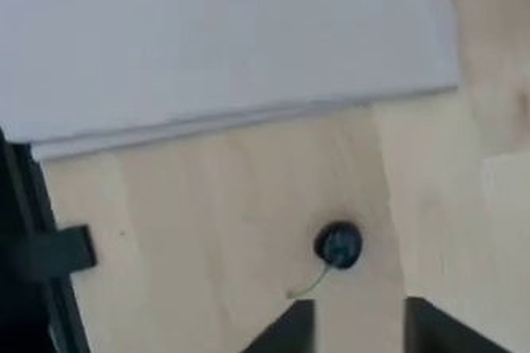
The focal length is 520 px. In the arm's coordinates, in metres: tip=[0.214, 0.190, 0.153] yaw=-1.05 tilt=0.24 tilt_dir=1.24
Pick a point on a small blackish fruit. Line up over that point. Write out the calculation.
Small blackish fruit: at (341, 245)
Going straight down, the gripper lands at: (379, 214)
Error right in the picture ≈ -0.018 m
Error up in the picture ≈ -0.014 m
Picture right, in the arm's axes = (cos(yaw), sin(yaw)) = (cos(-1.05), sin(-1.05)) = (0.498, -0.867)
Picture up, in the arm's axes = (-sin(yaw), cos(yaw)) = (0.867, 0.498)
Move = error right · picture right + error up · picture up = -0.018 · (0.498, -0.867) + (-0.014) · (0.867, 0.498) = (-0.021, 0.009) m
New position = tip + move = (0.214, 0.190) + (-0.021, 0.009) = (0.193, 0.199) m
Length of the move = √((-0.021)² + 0.009²) = 0.023 m
Already lined up (within 0.02 m)? 0.023 ≥ 0.02, so no
